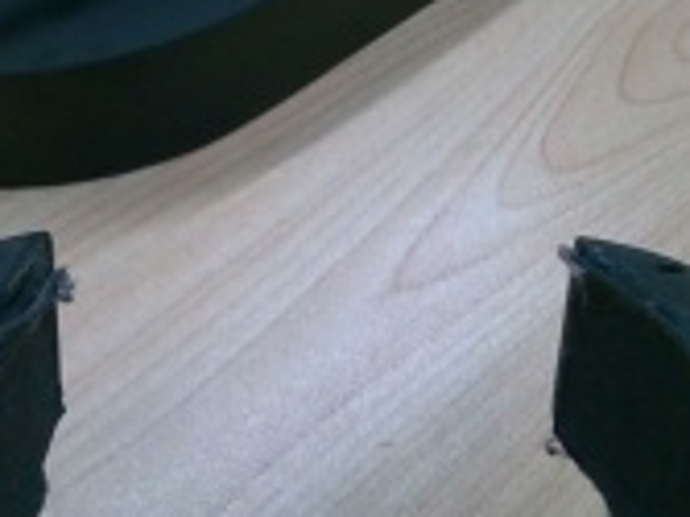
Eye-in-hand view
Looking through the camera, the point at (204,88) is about 185mm away.
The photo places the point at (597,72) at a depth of 214mm.
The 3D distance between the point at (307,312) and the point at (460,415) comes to 33mm.
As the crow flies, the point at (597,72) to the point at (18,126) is 130mm.
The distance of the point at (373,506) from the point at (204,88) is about 92mm.
